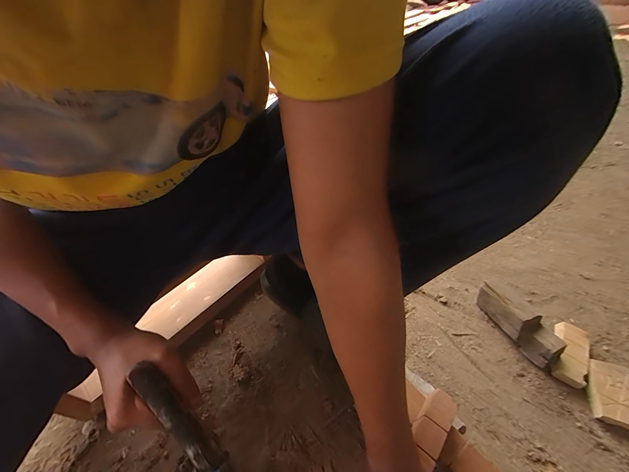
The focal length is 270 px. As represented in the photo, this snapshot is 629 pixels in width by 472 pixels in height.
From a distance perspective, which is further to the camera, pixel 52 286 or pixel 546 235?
pixel 546 235

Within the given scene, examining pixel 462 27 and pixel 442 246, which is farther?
pixel 442 246

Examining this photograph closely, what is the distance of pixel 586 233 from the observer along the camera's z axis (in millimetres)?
675

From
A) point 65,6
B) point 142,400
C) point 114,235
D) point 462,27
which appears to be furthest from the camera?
point 114,235

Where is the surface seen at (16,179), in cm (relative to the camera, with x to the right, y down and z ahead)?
(-20.1, -3.8, 18.5)

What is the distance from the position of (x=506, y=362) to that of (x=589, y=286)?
274mm

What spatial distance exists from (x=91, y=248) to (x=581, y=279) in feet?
2.90

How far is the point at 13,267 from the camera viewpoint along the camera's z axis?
0.25 m

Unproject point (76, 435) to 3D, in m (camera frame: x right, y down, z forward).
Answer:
(-0.365, 0.306, 0.421)

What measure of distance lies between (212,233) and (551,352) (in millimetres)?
569

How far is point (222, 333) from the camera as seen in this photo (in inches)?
20.30

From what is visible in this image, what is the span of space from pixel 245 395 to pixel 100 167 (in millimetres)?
413

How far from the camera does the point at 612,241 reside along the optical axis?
64.5 cm

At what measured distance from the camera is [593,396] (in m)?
0.44

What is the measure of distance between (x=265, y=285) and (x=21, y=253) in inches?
12.95

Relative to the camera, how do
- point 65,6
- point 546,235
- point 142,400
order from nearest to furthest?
point 65,6 → point 142,400 → point 546,235

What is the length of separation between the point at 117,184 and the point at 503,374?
1.990 ft

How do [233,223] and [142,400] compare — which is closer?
[142,400]

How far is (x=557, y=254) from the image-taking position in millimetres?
642

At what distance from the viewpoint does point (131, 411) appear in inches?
9.22

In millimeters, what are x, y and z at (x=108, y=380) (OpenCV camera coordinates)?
(-187, 131, 249)

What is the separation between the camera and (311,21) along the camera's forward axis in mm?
119

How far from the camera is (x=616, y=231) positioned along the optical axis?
2.175 ft
